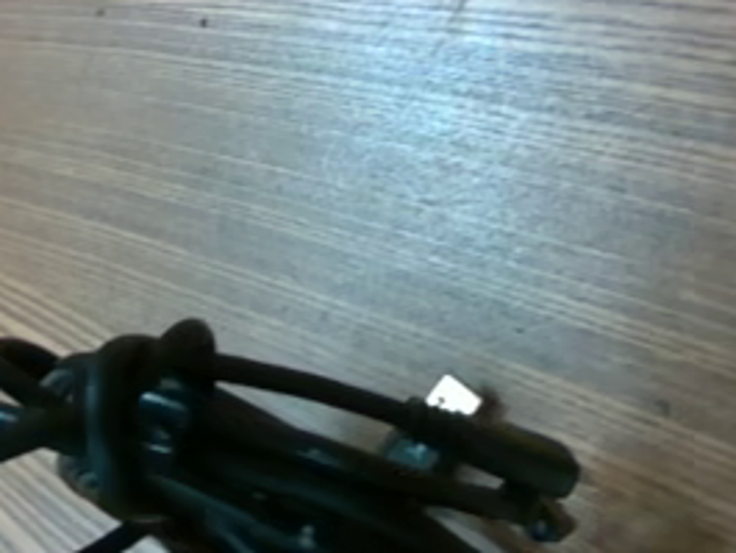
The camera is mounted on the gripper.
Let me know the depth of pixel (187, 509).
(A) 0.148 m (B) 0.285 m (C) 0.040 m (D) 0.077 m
(A) 0.148 m
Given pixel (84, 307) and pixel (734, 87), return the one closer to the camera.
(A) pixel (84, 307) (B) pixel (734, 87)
(B) pixel (734, 87)
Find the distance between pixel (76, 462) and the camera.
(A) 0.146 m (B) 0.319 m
(A) 0.146 m
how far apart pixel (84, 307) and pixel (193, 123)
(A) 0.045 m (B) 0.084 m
(B) 0.084 m
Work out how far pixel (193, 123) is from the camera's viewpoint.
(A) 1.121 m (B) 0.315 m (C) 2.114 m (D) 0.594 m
(B) 0.315 m
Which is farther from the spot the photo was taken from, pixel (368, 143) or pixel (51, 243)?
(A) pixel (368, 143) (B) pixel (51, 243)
(B) pixel (51, 243)
